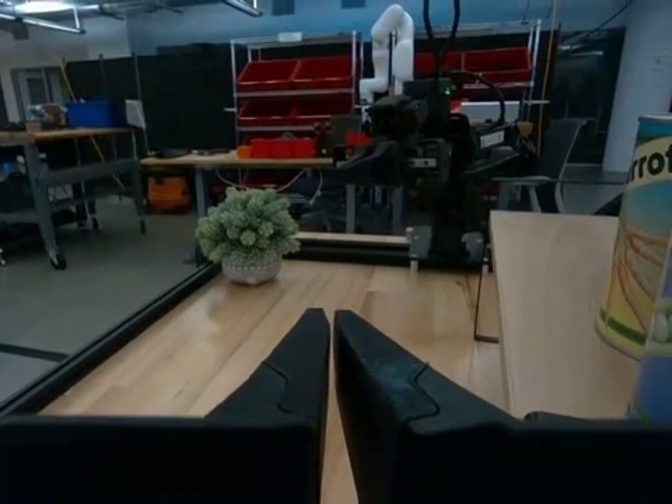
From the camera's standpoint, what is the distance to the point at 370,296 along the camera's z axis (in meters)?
0.658

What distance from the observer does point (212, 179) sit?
163.19 inches

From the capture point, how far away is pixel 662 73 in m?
4.318

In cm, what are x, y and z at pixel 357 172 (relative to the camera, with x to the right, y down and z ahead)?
(2.5, -9.8, 56.8)

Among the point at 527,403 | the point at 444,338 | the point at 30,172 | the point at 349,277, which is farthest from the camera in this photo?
the point at 30,172

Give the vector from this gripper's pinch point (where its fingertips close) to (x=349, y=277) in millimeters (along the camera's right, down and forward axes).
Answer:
(19, 21, 619)

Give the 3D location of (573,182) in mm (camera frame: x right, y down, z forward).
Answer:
(2075, -609, 4171)

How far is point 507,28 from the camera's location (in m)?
4.487

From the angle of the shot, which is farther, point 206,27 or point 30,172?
point 206,27

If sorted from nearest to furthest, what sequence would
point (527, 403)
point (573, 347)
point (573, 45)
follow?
point (527, 403) < point (573, 347) < point (573, 45)

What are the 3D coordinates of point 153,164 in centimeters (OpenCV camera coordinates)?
(-141.5, -67.6, 339.2)

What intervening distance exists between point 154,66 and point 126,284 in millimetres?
2619

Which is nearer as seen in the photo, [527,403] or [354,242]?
[527,403]

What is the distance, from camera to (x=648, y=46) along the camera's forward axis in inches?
170.64

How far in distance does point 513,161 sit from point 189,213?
4752 mm

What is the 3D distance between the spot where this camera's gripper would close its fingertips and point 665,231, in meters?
0.151

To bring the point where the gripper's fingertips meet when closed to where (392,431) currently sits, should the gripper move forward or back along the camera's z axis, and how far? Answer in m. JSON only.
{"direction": "back", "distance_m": 0.041}

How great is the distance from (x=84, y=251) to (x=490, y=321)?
408.6 centimetres

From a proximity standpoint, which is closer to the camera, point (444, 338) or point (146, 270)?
point (444, 338)

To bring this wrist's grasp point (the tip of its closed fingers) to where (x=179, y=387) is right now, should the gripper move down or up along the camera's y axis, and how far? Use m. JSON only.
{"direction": "down", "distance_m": 0.112}

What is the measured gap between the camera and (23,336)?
240.2 cm

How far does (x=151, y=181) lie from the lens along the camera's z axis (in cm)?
503.1

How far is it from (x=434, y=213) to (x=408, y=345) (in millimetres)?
293

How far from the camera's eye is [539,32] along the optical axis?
4.452 meters

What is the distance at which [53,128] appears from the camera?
154.25 inches

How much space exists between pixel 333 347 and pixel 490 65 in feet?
16.296

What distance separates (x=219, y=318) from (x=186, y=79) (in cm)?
463.0
